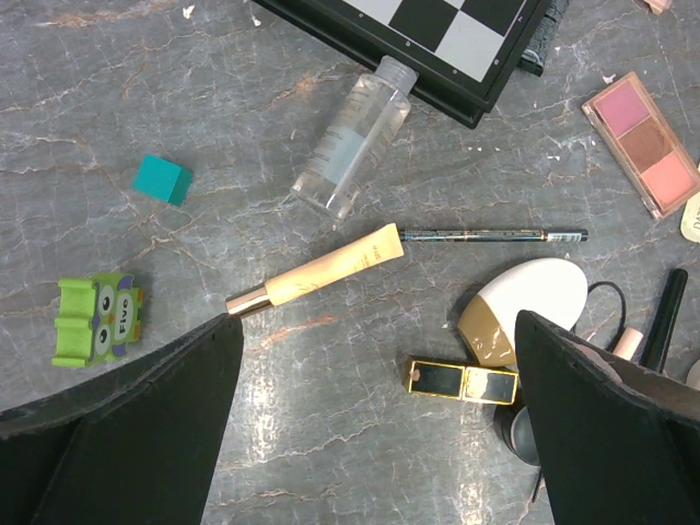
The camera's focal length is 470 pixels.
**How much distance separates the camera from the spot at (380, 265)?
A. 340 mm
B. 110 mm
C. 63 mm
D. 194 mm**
A

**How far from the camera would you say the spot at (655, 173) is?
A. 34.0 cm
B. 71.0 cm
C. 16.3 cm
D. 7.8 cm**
A

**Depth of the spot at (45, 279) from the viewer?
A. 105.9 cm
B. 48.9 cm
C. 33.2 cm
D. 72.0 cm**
C

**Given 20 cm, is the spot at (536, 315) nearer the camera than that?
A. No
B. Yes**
B

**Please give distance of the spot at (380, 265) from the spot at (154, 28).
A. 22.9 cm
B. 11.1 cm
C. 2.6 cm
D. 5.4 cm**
A

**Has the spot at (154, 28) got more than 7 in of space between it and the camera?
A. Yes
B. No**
A

